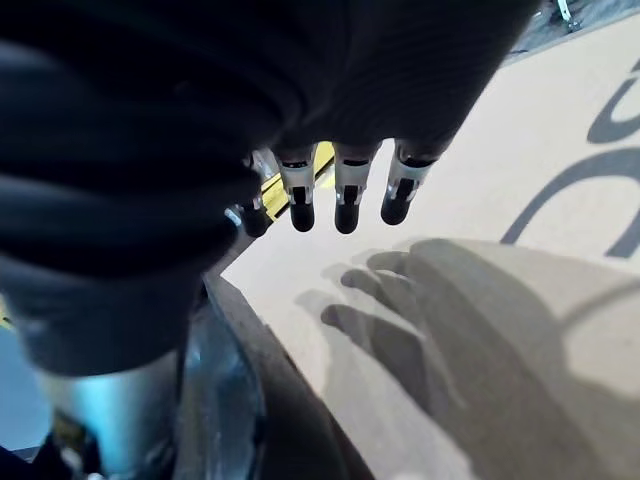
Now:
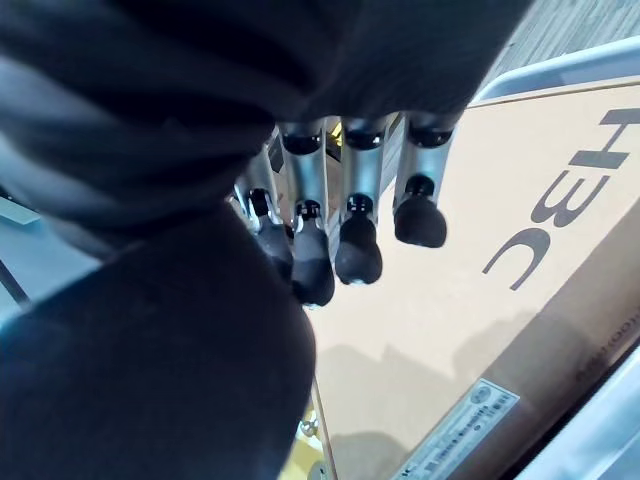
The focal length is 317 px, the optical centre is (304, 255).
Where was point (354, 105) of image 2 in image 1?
on the gripper
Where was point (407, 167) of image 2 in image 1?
moved
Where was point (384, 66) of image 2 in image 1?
on the gripper
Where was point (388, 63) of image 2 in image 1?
on the gripper
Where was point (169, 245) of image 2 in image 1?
moved
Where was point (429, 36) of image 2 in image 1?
on the gripper
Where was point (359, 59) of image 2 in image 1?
on the gripper
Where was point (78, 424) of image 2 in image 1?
on the gripper
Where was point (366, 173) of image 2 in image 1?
moved
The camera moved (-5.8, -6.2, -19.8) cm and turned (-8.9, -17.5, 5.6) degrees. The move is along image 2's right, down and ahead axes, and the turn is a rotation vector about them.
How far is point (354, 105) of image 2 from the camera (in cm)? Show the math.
Match in image 1: it moves with the camera, so can't triangulate
Estimated depth ≈ 7.3 cm
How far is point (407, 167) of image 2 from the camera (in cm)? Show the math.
Match in image 1: it moved, so can't triangulate
Estimated depth ≈ 11.5 cm
